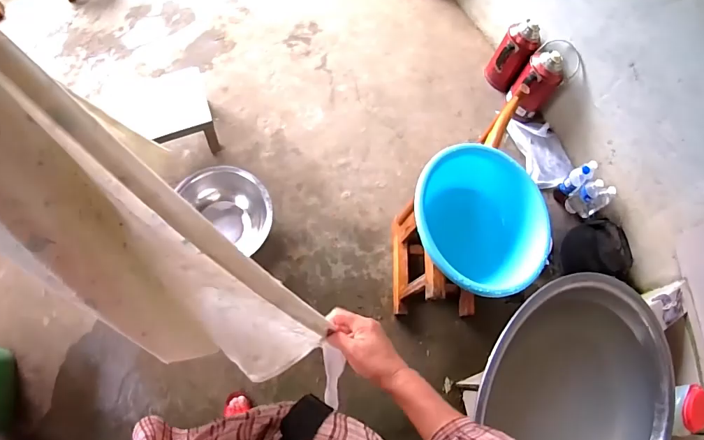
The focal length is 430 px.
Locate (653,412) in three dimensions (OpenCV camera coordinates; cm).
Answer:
(88.8, 49.4, 90.9)

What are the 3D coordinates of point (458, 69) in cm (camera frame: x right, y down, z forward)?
(51.5, -70.5, 190.0)

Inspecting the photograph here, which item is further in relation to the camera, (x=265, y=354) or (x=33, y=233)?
(x=265, y=354)

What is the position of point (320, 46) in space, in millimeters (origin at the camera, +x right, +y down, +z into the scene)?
(-115, -785, 1832)

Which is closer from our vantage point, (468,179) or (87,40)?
(468,179)

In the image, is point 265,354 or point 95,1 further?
point 95,1

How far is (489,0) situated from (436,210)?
1494 millimetres

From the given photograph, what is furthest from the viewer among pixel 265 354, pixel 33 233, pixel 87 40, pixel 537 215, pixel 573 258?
pixel 87 40

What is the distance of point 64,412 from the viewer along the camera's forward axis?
3.618ft

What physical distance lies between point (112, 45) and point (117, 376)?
60.11 inches

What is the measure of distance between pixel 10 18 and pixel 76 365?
2278 mm

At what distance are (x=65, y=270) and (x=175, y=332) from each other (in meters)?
0.233

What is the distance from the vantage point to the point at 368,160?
1583 millimetres

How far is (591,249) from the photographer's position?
1420mm

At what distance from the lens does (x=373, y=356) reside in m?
0.516

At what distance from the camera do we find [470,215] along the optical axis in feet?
3.462

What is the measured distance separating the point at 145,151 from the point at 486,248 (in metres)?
0.833

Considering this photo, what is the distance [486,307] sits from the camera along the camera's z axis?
4.452 ft

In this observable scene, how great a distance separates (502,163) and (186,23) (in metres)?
1.571

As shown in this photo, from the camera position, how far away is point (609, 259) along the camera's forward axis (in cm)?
136.5

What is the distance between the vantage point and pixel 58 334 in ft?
3.849

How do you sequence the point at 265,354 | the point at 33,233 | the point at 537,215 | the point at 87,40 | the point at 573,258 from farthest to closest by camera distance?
the point at 87,40
the point at 573,258
the point at 537,215
the point at 265,354
the point at 33,233

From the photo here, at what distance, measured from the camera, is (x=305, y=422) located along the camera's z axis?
34.4 cm
